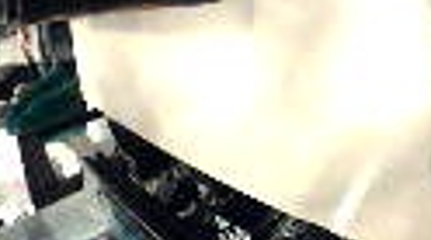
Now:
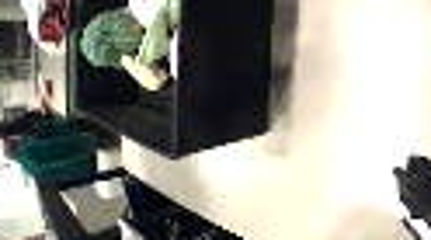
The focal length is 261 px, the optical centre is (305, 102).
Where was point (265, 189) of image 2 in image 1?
[226, 100]
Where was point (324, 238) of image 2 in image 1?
[318, 175]
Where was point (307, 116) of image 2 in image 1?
out of view
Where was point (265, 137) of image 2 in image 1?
[221, 13]
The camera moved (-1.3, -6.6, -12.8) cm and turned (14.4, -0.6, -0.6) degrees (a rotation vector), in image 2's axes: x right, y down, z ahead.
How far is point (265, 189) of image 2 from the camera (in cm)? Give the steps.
In image 1: (226, 100)
Lens distortion: small
Corrected for the turn = (226, 100) rotated by (-14.4, 0.6, 0.6) degrees = (226, 166)
Shift in x = 226 - 265 = -39 px
Pixels from centre = 226 - 305 = -79 px
Depth = (focal length × move right - pixels from centre × move ahead) / shift = (261 × (-1.3) - (-79) × (-12.8)) / (-39) = (-339.3 - 1011.2) / (-39) = -1350.5 / (-39) = 34.6 cm
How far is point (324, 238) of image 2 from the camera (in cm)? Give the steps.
In image 1: (318, 175)
Lens distortion: too large to triangulate
Depth ≈ 30.1 cm
